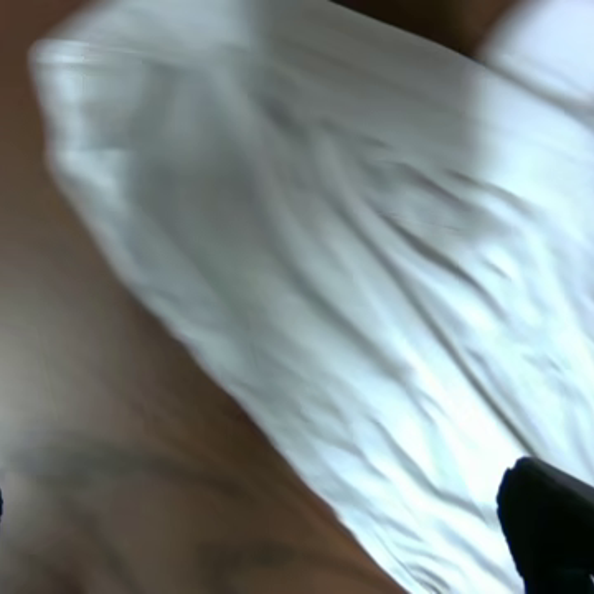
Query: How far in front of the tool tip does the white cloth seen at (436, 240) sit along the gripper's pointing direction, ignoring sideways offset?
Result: about 18.4 cm
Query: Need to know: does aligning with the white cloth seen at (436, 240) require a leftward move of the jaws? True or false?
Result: false
